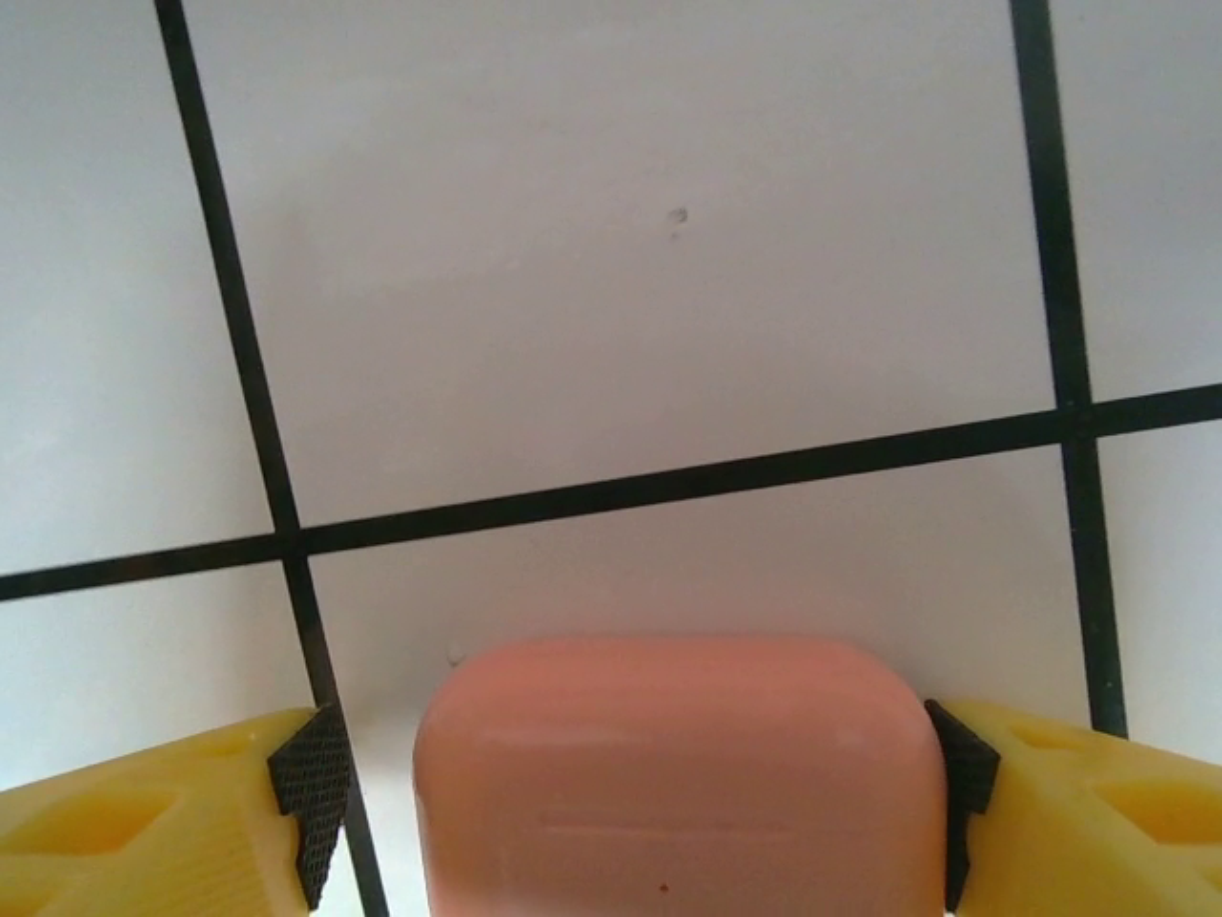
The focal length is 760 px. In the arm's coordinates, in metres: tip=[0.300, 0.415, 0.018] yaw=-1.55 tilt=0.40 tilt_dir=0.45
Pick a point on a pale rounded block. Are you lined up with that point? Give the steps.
Pale rounded block: pixel (604, 774)
Spot straight below the gripper: (627, 744)
Error right in the picture ≈ -0.001 m
Error up in the picture ≈ 0.003 m
Picture right, in the arm's axes = (cos(yaw), sin(yaw)) = (cos(-1.55), sin(-1.55)) = (0.021, -1.000)
Picture up, in the arm's axes = (-sin(yaw), cos(yaw)) = (1.000, 0.021)
Move = error right × picture right + error up × picture up = -0.001 × (0.021, -1.000) + 0.003 × (1.000, 0.021) = (0.003, 0.001) m
Goal = tip + move = (0.300, 0.415) + (0.003, 0.001) = (0.303, 0.416) m
Length of the move = √(0.003² + 0.001²) = 0.003 m
Lined up (within 0.02 m)? 0.003 < 0.02, so yes
